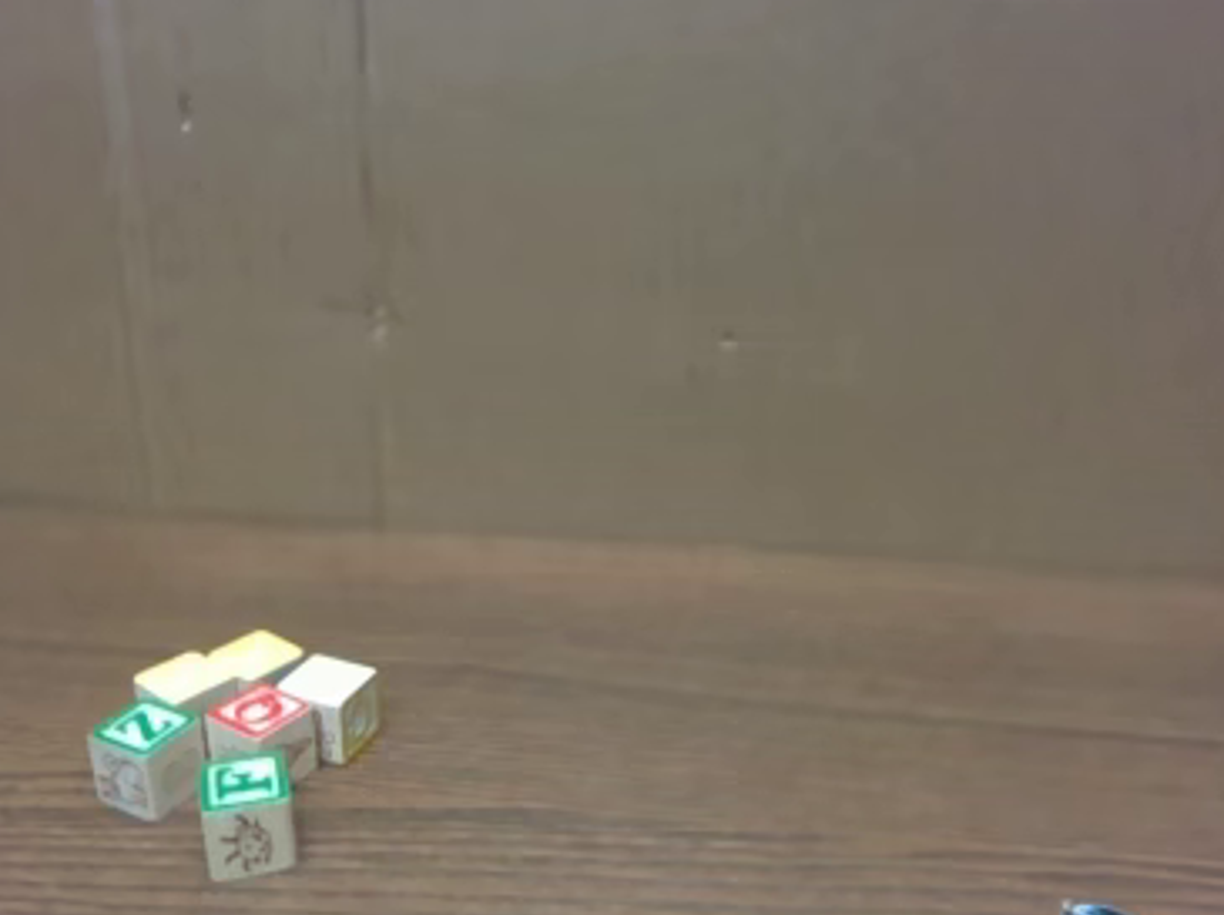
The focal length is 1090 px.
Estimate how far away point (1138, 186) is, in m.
0.52
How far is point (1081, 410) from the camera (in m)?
0.56
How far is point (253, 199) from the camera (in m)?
0.59
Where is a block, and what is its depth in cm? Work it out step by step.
Pixel: (326, 682)
Edges: (312, 655), (365, 744)
Span in pixels = √((365 − 312)² + (744 − 655)²) = 104 px
Actual span ≈ 4.2 cm
Distance from the camera = focal length × actual span / span in pixels = 1090 × 4.2 / 104 = 44.0 cm
